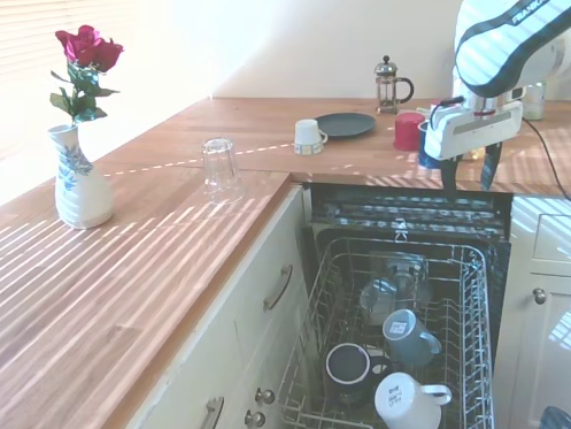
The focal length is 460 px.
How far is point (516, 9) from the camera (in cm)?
55.0
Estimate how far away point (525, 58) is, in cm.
56.2
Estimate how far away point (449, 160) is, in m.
0.769
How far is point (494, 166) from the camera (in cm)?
83.2
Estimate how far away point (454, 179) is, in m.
0.790
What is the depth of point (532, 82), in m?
0.629
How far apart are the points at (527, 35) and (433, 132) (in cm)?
22.9
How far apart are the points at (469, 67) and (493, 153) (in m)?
0.267
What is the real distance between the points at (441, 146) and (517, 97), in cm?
16.2
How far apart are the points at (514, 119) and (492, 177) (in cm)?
11.3
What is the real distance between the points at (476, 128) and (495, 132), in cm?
5.2
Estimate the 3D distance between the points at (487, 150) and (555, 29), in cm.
33.4
